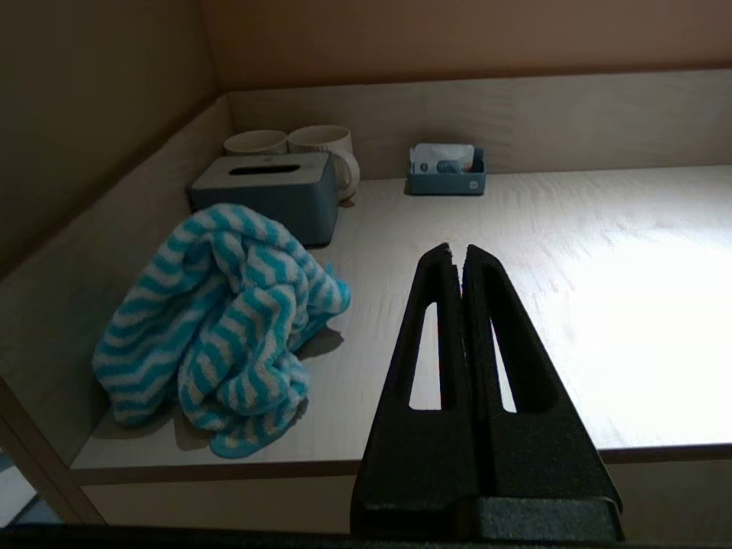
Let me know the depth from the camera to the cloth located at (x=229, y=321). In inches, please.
about 15.2 in

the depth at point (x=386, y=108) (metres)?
about 0.729 m

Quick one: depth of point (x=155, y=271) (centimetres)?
about 37.0 cm

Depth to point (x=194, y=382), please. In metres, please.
about 0.376 m

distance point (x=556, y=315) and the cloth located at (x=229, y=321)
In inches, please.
about 12.1 in

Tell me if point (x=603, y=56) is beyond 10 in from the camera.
yes

